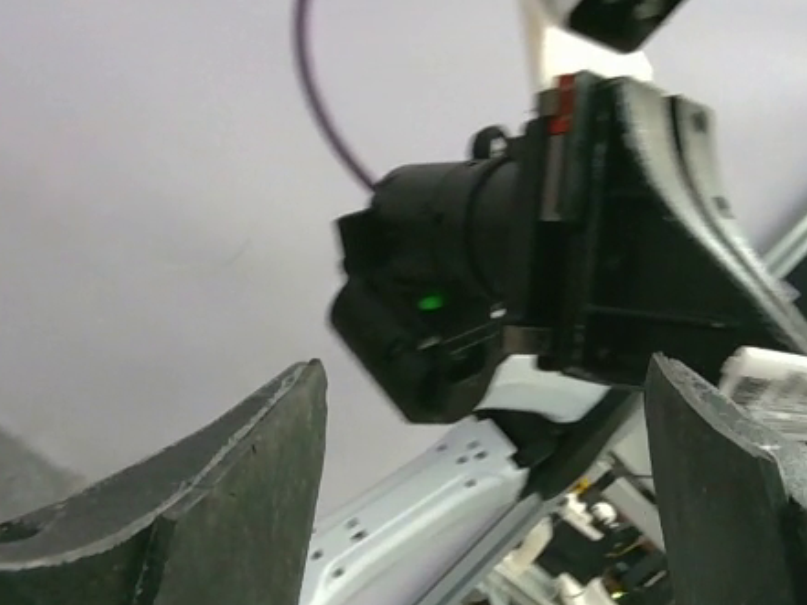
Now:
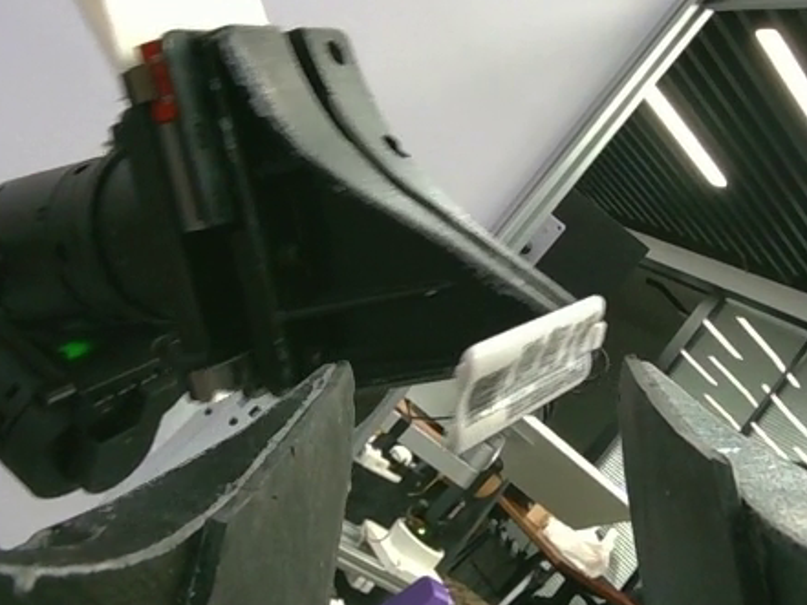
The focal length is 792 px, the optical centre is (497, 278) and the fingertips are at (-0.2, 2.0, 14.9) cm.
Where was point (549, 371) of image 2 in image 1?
[803, 412]
